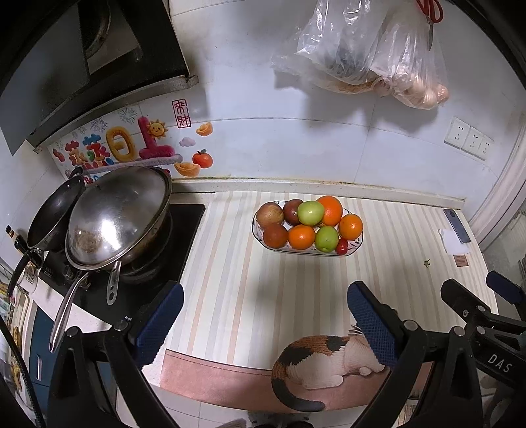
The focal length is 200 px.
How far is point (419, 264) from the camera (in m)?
0.398
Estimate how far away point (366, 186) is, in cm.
52.5
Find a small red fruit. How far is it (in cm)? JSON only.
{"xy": [201, 158], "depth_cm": 51.3}
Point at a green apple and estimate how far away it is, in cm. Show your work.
Location: (311, 211)
Edges: (310, 200), (310, 226)
Size in the image = 226 - 200 = 26 px
True size ≈ 5.2 cm
Depth = focal length * true size / size in the image = 200 * 5.2 / 26 = 40.0 cm
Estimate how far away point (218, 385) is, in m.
0.268
